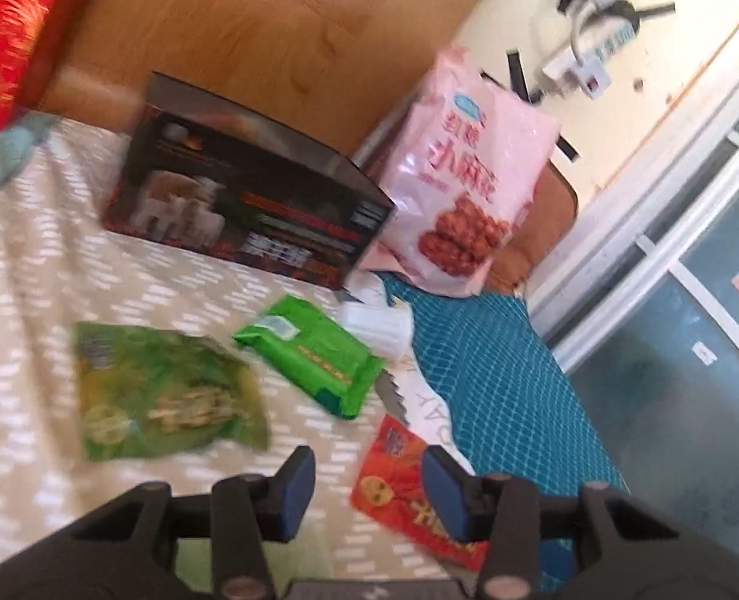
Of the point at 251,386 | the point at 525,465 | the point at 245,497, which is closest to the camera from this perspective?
the point at 245,497

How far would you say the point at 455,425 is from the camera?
30.7 cm

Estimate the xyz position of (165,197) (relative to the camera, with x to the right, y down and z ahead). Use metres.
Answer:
(-0.125, -0.066, 0.251)

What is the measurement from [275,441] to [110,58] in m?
0.401

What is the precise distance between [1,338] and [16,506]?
0.073 metres

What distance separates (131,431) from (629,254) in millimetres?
744

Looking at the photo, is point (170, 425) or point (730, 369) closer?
point (170, 425)

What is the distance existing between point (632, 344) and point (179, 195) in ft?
2.079

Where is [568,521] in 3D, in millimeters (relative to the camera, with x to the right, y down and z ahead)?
(45, 48, 83)

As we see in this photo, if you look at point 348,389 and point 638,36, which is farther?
point 638,36

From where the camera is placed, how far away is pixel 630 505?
74 millimetres

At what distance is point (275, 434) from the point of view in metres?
0.204

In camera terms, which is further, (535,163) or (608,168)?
(608,168)

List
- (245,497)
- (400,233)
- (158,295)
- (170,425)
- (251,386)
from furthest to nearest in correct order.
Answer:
(400,233) → (158,295) → (251,386) → (170,425) → (245,497)

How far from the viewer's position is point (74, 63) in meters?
0.322

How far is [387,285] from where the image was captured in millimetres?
415

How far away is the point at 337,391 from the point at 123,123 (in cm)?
35.1

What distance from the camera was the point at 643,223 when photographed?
643mm

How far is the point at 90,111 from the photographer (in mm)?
347

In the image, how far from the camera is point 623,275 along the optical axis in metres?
0.654

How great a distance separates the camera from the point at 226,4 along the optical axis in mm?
344

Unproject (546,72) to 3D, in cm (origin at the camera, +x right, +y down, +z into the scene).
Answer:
(22.3, -30.0, 48.6)
